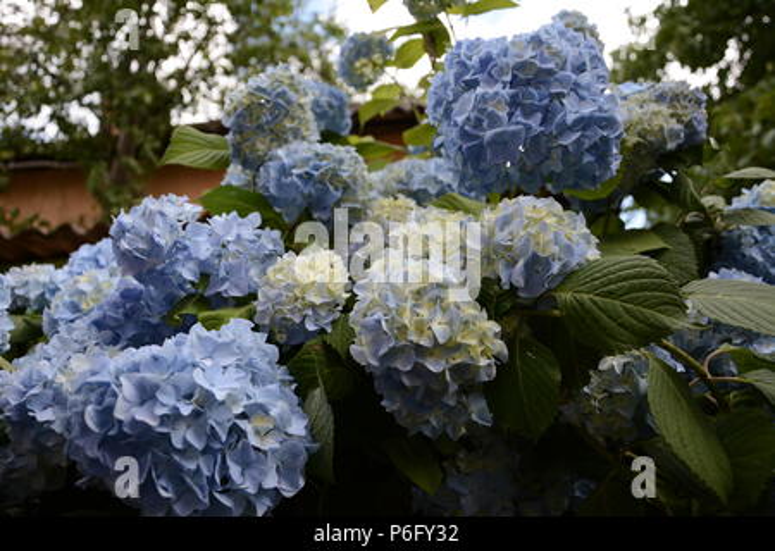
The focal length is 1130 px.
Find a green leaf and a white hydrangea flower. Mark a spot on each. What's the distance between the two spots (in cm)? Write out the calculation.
Green leaf: at (688, 429), depth ≈ 89.2 cm
White hydrangea flower: at (302, 295), depth ≈ 96.9 cm
Offset in the image plane ≈ 32.7 cm
Depth offset = 96.9 - 89.2 = 7.7 cm
Total distance = √(offset in the image plane² + depth offset²) = √(32.7² + 7.7²) = 33.6 cm
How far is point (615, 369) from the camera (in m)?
0.991
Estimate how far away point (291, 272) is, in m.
0.998
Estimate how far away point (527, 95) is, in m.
1.047
